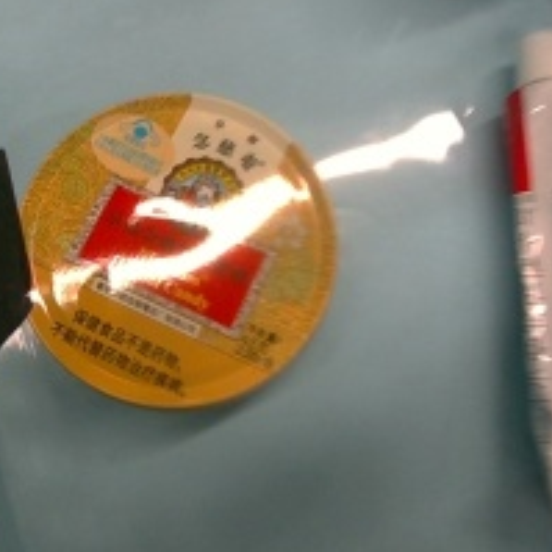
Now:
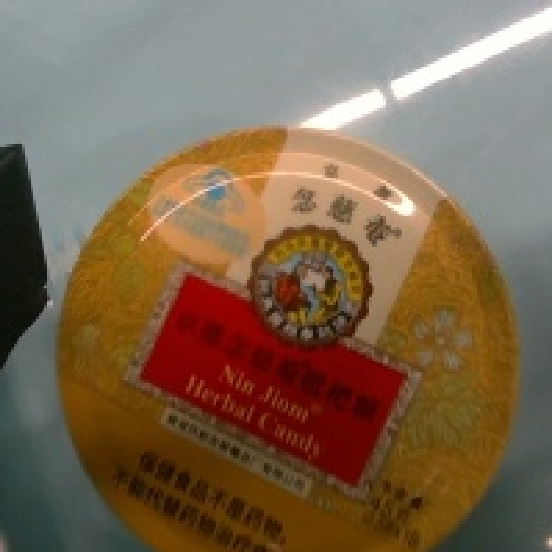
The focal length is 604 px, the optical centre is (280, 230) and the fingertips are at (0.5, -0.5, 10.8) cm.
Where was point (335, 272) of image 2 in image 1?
[220, 187]
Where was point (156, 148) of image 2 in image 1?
[98, 105]
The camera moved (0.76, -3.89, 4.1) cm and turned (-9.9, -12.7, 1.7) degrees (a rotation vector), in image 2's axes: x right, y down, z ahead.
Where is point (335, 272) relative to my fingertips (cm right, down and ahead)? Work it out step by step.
Same point in image 1: (220, 187)
Lens distortion: small
Corrected for the turn = (220, 187) rotated by (9.9, 12.7, -1.7) degrees = (352, 79)
Parallax in y = 79 - 272 = -193 px
Pixels from centre = 79 - 230 = -151 px
Depth = (focal length · move down - pixels from centre · move ahead) / parallax = (604 · (-3.89) - (-151) · 4.1) / (-193) = (-2349.56 - (-619.1)) / (-193) = -1730.46 / (-193) = 9.0 cm
Right of the camera = (x - centre x) · depth / focal length = (335 - 280) · 9.0 / 604 = 0.8 cm
Down from the camera = (y - centre y) · depth / focal length = (272 - 230) · 9.0 / 604 = 0.6 cm
From the fingertips = (right, down, depth) - fingertips = (0.8, 0.6, 9.0) - (0.5, -0.5, 10.8) = (0.3, 1.1, -1.8) cm
Would the fingertips close on that exact spot? yes
